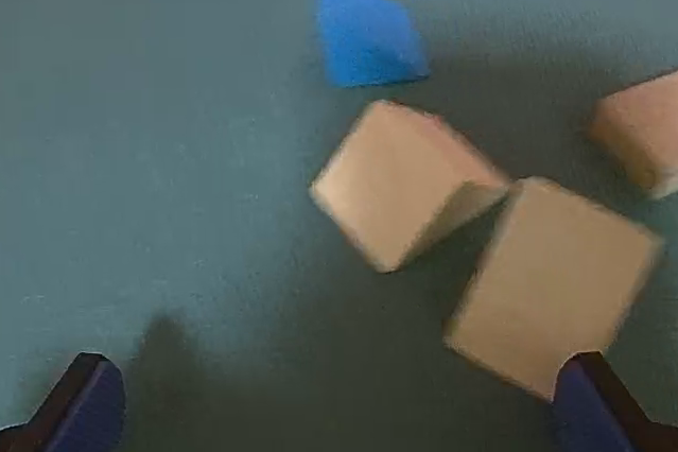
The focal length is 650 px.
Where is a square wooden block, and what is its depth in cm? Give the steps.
Location: (553, 276)
Endpoints: (507, 380), (595, 204)
Apparent size = √((595 - 507)² + (380 - 204)²) = 197 px
Actual size ≈ 3.9 cm
Depth = focal length · actual size / apparent size = 650 · 3.9 / 197 = 12.9 cm
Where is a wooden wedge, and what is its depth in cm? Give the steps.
Location: (404, 180)
Endpoints: (349, 131), (451, 233)
Apparent size = √((451 - 349)² + (233 - 131)²) = 144 px
Actual size ≈ 3.3 cm
Depth = focal length · actual size / apparent size = 650 · 3.3 / 144 = 14.9 cm
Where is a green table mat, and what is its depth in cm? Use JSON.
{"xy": [22, 180], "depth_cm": 16.4}
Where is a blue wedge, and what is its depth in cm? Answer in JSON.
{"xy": [362, 27], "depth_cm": 16.5}
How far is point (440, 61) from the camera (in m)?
0.186
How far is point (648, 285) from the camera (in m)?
0.137
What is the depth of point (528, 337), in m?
0.125
